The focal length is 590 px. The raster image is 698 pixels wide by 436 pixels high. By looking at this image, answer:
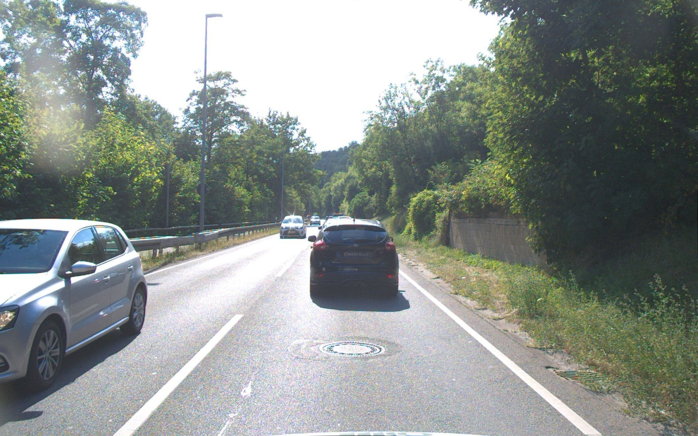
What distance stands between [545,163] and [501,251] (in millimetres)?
6695

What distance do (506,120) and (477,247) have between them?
9.28m

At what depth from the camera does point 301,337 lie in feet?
24.4

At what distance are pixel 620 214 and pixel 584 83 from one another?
3624 mm

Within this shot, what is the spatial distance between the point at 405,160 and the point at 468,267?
32.6m

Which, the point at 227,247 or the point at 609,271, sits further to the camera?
the point at 227,247

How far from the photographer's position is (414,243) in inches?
1122

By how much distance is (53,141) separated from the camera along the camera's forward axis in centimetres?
1881

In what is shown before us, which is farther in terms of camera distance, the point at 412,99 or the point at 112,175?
the point at 412,99

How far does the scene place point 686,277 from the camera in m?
8.66

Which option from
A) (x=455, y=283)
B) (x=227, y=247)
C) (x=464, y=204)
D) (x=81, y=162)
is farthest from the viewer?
(x=227, y=247)

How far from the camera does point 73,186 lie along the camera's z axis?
20642mm

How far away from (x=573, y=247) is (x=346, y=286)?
197 inches

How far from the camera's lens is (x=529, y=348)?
6999 millimetres

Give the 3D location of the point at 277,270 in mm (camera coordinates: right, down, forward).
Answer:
(-2219, 1527, 16813)

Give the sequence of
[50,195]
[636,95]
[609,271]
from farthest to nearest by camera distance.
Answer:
[50,195] → [636,95] → [609,271]

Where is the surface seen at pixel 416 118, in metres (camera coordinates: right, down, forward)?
(5.30, -7.91, 50.66)

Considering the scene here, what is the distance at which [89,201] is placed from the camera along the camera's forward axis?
1964 centimetres

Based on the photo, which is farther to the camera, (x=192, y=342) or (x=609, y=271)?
(x=609, y=271)

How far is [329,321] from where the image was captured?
8.65 m

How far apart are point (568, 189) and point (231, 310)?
682 cm

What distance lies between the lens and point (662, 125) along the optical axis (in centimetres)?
1137

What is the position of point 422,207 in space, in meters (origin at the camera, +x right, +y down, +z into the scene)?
(3.67, -0.37, 31.87)
